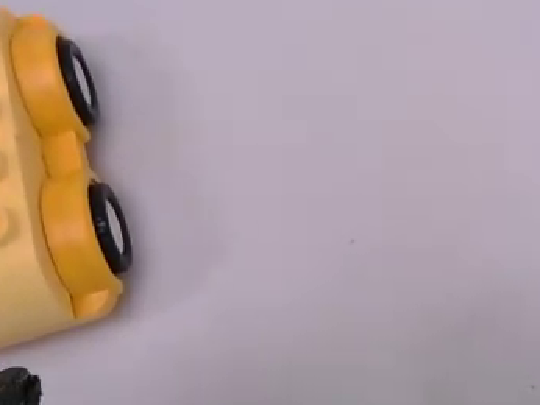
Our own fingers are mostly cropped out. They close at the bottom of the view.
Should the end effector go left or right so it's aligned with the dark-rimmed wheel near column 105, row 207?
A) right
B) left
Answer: B
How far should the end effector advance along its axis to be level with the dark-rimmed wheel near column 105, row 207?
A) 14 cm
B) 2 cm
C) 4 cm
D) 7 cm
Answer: D
